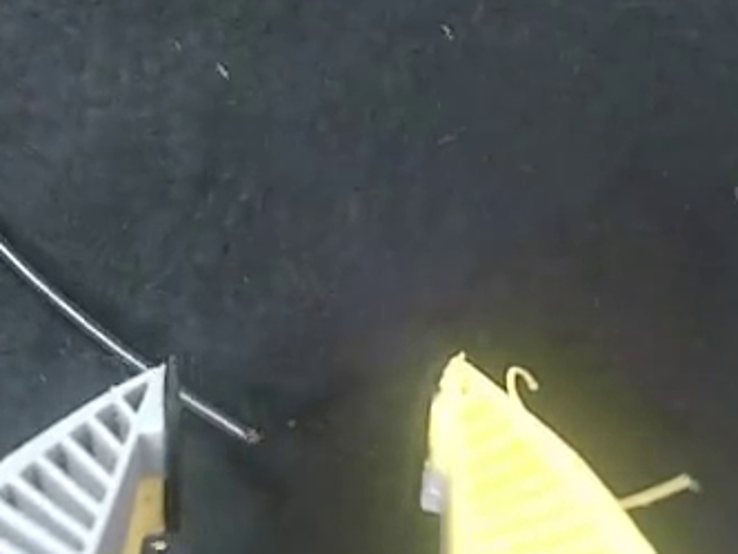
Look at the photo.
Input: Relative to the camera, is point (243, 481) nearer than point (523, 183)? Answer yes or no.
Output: yes
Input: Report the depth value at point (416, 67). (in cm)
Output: 19.0 cm or so.
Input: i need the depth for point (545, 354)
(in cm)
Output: Somewhere near 17.8 cm.
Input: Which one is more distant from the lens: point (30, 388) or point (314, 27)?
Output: Point (314, 27) is more distant.
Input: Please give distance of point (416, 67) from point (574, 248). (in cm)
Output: The distance is about 4.4 cm.
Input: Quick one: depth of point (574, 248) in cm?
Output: Maybe 18.5 cm.
